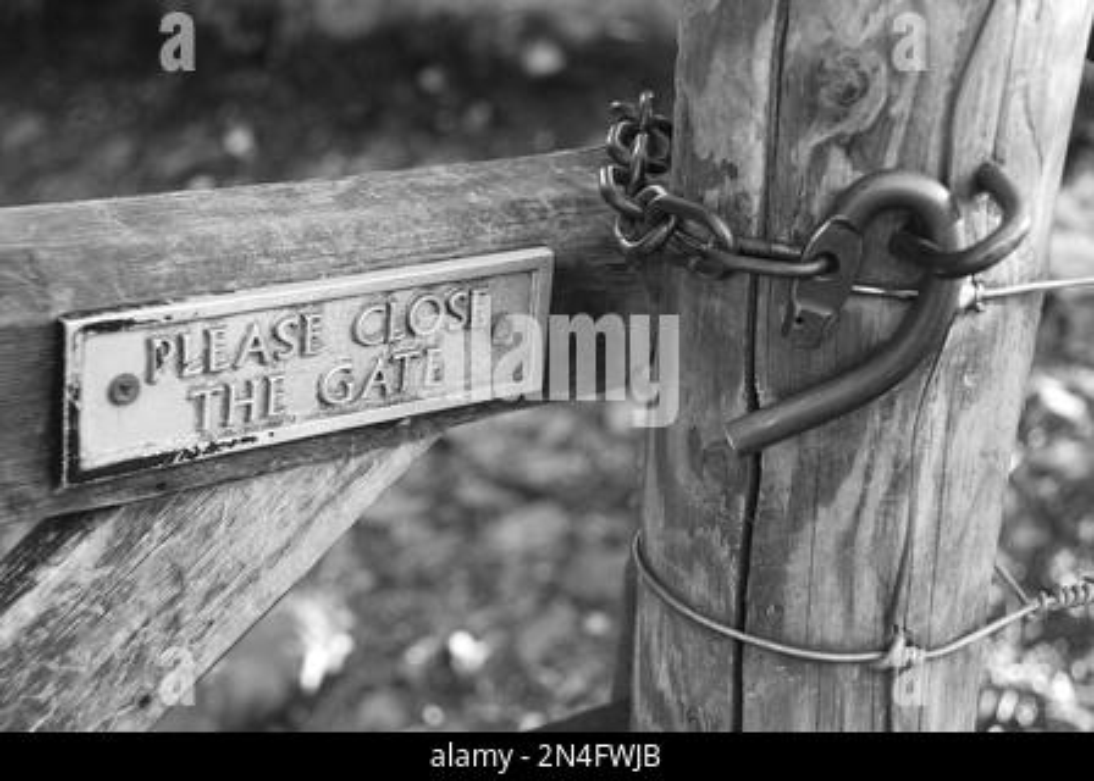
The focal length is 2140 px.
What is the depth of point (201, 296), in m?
0.697
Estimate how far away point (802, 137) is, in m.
0.691
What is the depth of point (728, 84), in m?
0.703
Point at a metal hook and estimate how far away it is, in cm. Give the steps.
Pixel: (909, 330)
Endpoints: (750, 452), (943, 186)
Apparent size = sqrt((943 - 750)^2 + (452 - 186)^2) = 329 px
True size ≈ 10.5 cm
Depth = focal length * true size / apparent size = 2140 * 10.5 / 329 = 68.3 cm
